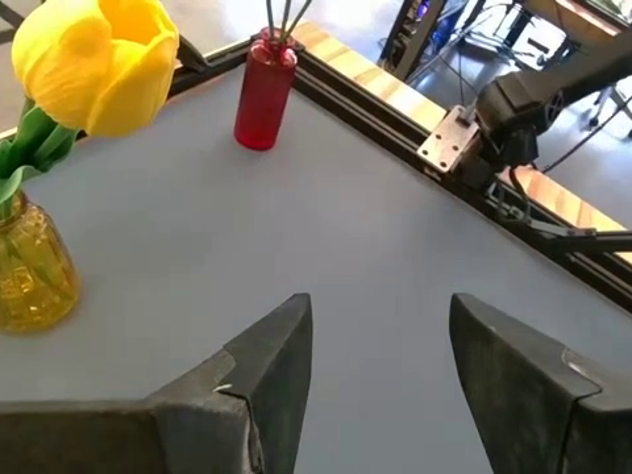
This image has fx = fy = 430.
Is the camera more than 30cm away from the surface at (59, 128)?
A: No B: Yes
A: No
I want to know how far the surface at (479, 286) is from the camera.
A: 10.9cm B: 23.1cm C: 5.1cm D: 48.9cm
D: 48.9cm
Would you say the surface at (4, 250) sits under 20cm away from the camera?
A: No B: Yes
A: No
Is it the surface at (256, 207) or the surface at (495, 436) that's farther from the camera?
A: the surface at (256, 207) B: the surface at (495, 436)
A: the surface at (256, 207)
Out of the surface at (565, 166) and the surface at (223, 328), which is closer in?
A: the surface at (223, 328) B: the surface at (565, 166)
A: the surface at (223, 328)
